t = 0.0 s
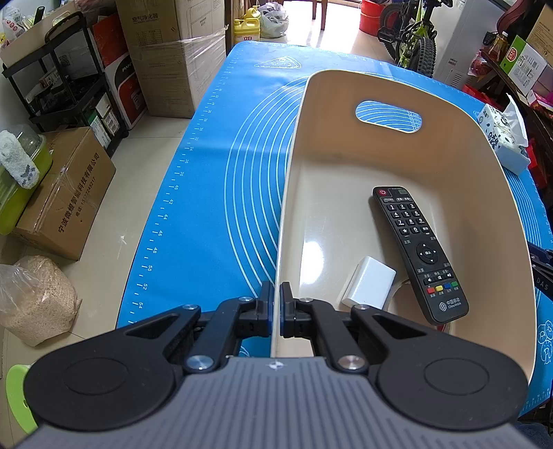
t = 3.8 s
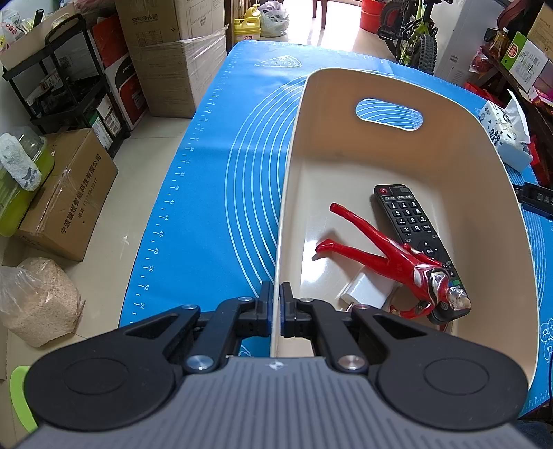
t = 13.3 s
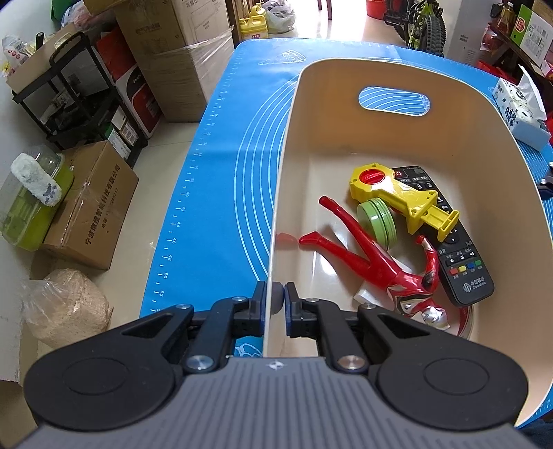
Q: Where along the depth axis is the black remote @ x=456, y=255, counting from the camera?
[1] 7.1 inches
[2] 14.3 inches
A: 1
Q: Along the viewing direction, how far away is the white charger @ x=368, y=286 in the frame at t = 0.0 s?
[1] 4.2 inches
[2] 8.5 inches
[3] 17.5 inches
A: 2
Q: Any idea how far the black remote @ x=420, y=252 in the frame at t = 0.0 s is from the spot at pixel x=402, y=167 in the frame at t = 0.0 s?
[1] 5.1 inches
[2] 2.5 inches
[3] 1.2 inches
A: 1
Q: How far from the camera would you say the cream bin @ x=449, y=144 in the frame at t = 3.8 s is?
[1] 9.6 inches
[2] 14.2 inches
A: 1
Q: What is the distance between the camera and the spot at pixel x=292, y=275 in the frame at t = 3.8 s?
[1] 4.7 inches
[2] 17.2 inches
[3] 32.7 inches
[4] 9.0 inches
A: 4
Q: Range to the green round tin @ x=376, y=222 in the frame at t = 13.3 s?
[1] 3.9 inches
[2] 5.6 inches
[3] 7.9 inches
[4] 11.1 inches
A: 3
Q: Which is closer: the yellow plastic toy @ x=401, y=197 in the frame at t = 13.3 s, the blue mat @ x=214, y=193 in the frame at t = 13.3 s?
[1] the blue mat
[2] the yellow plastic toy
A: 2
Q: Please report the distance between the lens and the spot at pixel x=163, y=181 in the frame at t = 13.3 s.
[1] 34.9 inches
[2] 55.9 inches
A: 1
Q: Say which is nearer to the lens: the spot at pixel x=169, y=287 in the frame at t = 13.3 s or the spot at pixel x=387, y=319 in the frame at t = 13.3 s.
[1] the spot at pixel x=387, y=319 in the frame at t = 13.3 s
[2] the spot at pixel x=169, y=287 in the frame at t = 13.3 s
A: 1
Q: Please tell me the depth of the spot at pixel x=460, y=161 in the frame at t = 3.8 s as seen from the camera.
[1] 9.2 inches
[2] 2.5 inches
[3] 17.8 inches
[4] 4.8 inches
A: 1
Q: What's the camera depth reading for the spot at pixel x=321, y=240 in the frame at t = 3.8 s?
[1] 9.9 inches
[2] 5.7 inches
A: 1
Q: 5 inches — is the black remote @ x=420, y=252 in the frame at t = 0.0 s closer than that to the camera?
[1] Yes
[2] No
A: 2
